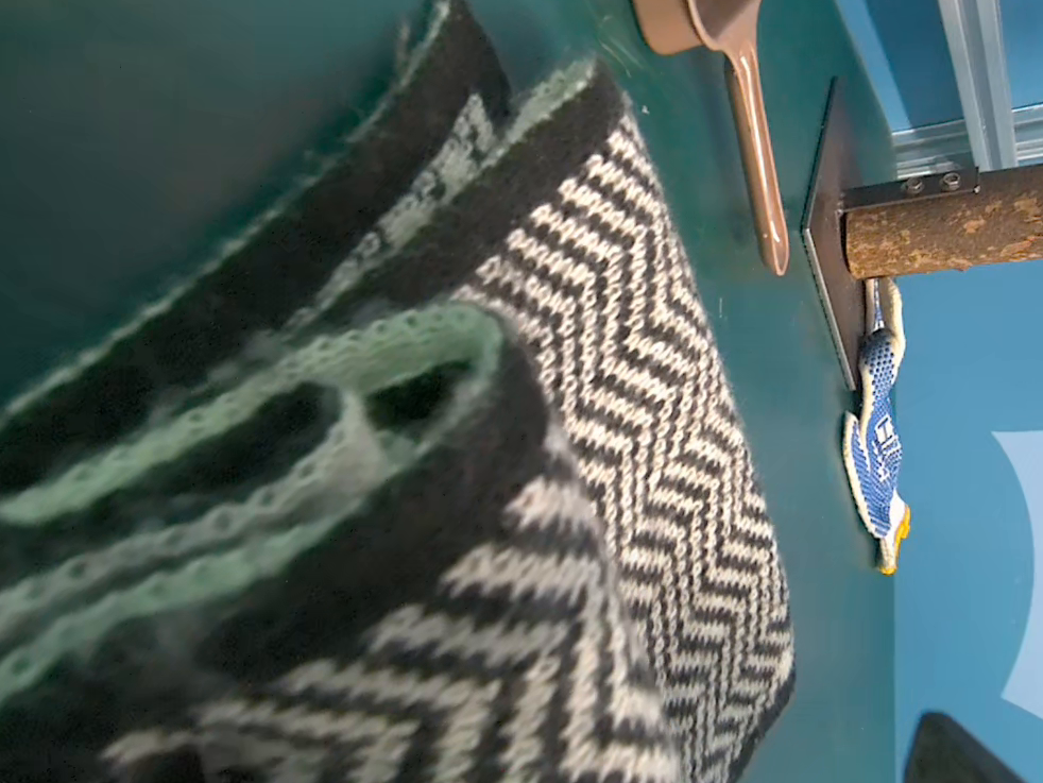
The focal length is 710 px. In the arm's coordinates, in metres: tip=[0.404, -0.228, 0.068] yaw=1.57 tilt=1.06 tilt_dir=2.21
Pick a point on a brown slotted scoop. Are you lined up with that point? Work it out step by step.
Brown slotted scoop: pixel (684, 12)
Going straight down, the gripper lands at: (552, 704)
Gap right in the image ≈ 0.127 m
Gap up in the image ≈ 0.147 m
Image right, in the arm's axes = (cos(yaw), sin(yaw)) = (cos(1.57), sin(1.57)) = (0.001, 1.000)
Image up, in the arm's axes = (-sin(yaw), cos(yaw)) = (-1.000, 0.001)
Move = gap right · image right + gap up · image up = 0.127 · (0.001, 1.000) + 0.147 · (-1.000, 0.001) = (-0.147, 0.127) m
New position = tip + move = (0.404, -0.228) + (-0.147, 0.127) = (0.257, -0.101) m
Length of the move = √((-0.147)² + 0.127²) = 0.194 m
Lined up (within 0.02 m)? 0.194 ≥ 0.02, so no
